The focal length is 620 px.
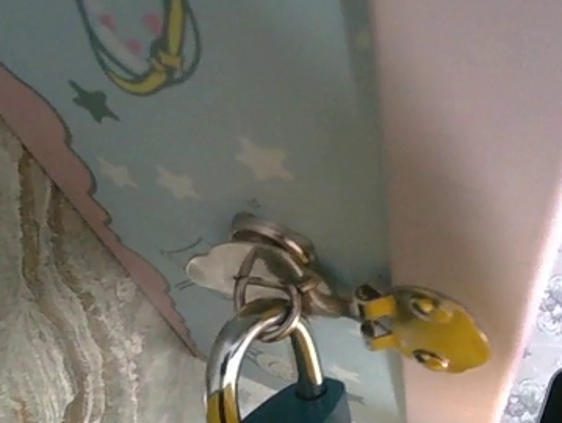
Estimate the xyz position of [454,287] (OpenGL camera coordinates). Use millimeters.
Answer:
(20, -9, -71)

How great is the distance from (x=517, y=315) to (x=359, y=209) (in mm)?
22

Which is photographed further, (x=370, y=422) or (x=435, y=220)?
(x=370, y=422)

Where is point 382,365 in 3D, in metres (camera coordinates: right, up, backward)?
(0.017, -0.026, -0.103)

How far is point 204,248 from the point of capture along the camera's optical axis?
0.098 m

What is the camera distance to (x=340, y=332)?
10.0 centimetres

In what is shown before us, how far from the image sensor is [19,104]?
0.274ft

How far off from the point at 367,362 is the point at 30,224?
6.1 centimetres

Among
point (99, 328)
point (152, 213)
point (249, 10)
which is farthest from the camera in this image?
point (99, 328)

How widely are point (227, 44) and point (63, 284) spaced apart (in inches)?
2.72

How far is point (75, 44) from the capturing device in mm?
67

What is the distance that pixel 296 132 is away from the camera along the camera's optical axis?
62 mm

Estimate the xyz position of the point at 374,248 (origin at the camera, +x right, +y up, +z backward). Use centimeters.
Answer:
(1.1, -0.4, -7.3)

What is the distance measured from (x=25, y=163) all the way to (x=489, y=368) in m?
0.075

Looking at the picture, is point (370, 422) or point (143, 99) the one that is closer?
point (143, 99)

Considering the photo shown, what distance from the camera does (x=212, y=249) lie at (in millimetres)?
92

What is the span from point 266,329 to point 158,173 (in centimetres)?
2.6

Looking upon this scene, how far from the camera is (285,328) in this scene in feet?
0.279

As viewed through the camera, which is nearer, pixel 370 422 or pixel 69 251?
pixel 69 251

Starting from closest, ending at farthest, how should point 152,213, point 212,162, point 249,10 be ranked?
point 249,10
point 212,162
point 152,213

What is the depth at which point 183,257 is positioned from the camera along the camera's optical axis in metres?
0.105

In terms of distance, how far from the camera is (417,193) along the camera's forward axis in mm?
61
